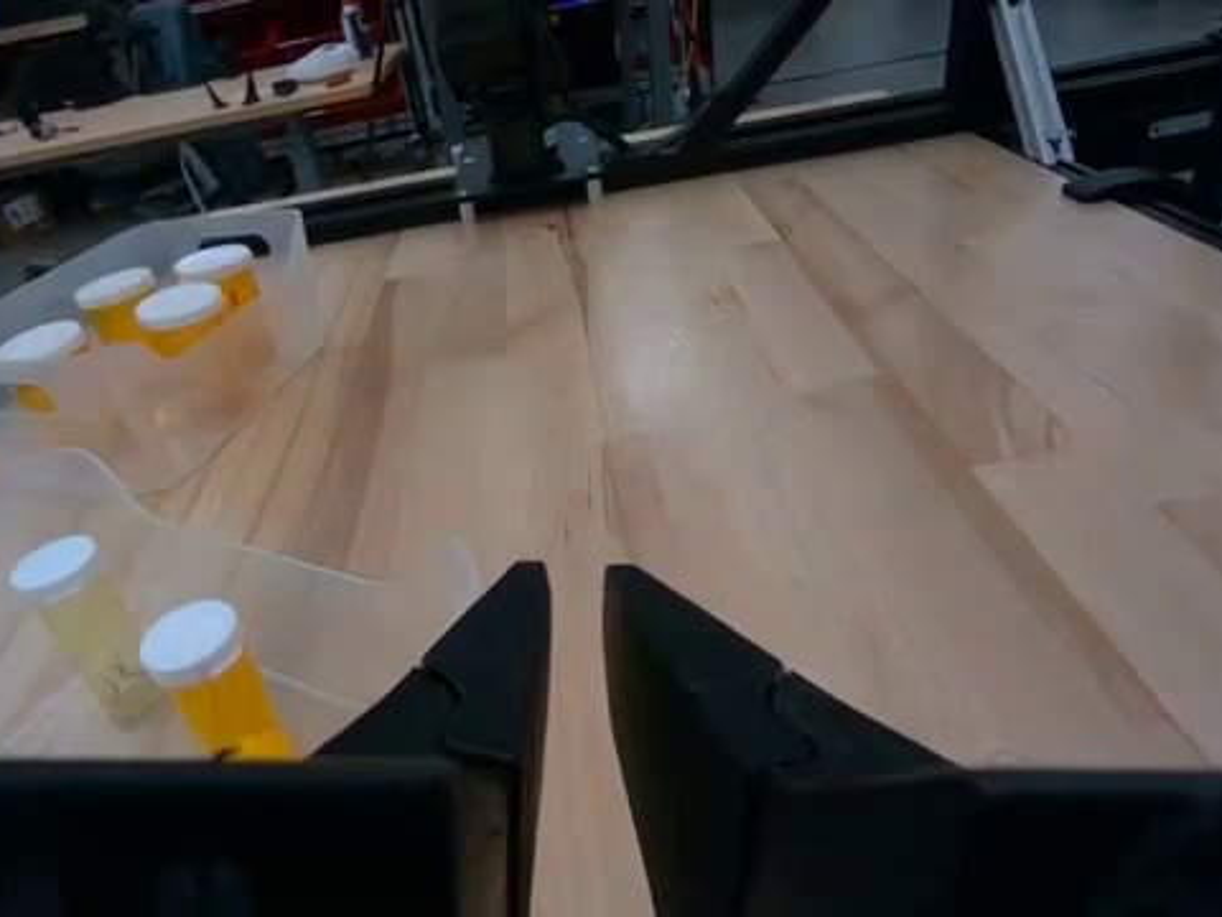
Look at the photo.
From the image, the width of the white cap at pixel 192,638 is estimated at three centimetres.
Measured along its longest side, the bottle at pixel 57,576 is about seven centimetres.
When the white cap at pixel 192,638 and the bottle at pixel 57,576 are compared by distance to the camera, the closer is the white cap.
